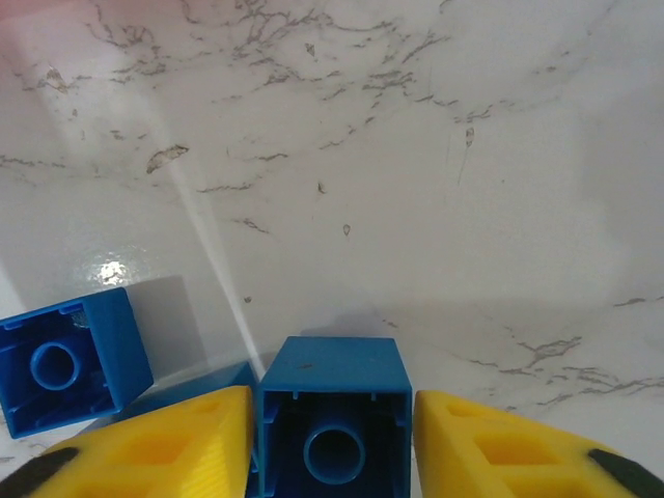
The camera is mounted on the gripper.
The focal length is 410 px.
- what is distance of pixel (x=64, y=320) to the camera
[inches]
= 4.6
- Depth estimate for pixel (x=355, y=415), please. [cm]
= 8.9
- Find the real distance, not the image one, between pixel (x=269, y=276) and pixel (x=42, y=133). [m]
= 0.084
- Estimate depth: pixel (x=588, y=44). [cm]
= 11.5
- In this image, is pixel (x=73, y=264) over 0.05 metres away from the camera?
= Yes.
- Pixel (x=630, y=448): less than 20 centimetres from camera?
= Yes.
